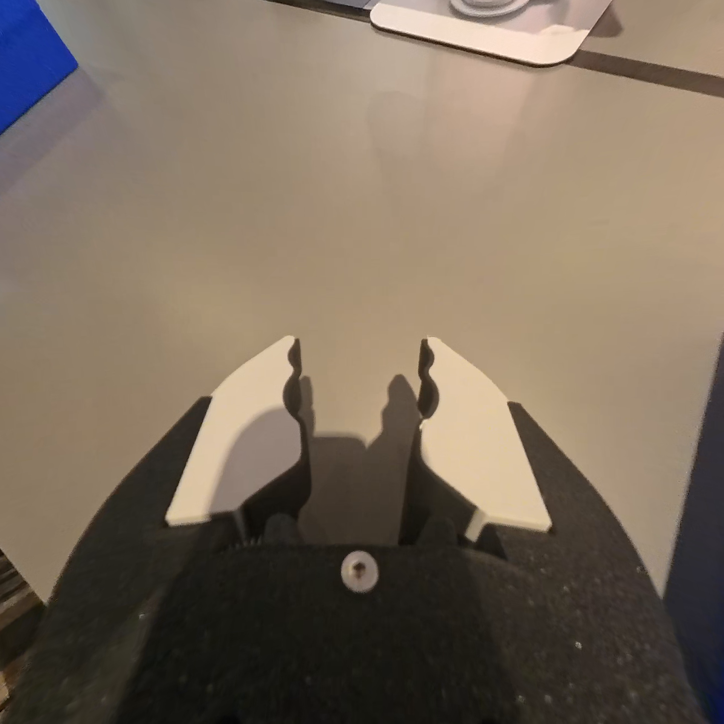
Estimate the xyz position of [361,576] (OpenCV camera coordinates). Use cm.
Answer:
(0.0, 3.7, 5.2)

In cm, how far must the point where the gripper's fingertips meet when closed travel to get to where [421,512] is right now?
11.0

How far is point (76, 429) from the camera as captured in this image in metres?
0.222

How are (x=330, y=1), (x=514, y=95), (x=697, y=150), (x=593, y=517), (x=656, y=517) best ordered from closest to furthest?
(x=593, y=517)
(x=656, y=517)
(x=697, y=150)
(x=514, y=95)
(x=330, y=1)

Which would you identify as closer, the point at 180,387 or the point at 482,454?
the point at 482,454

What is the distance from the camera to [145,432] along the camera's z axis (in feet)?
0.707

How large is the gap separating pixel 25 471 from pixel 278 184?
0.298 metres

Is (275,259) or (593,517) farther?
(275,259)

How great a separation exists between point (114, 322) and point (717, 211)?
46.8 centimetres

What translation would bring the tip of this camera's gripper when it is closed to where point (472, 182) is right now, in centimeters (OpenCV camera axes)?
(9.2, -14.1, 11.1)

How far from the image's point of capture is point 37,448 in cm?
22.1

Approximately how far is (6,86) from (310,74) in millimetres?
341

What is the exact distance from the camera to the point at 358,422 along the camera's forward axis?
201 millimetres

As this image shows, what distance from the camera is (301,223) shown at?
0.262m

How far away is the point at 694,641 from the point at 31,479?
402 millimetres

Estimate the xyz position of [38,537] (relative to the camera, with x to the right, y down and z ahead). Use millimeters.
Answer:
(-213, 115, 200)

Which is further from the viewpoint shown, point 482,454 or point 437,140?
point 437,140

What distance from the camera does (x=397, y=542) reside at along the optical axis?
17.6 cm

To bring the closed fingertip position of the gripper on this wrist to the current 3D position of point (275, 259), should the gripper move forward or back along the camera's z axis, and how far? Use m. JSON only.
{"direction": "forward", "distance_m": 0.109}

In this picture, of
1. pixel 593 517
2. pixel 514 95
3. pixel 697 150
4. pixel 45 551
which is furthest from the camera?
pixel 514 95

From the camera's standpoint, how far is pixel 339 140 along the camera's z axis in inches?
11.41

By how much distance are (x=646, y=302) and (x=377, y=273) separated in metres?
0.184

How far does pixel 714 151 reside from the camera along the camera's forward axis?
23.6 cm

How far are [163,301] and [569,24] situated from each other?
1.530 ft

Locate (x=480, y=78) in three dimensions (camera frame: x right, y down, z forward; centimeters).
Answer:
(11.5, -27.5, 29.5)

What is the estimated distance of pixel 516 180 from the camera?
250 millimetres

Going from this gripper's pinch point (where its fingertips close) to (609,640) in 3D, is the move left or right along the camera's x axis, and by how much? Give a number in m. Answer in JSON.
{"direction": "right", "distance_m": 0.037}
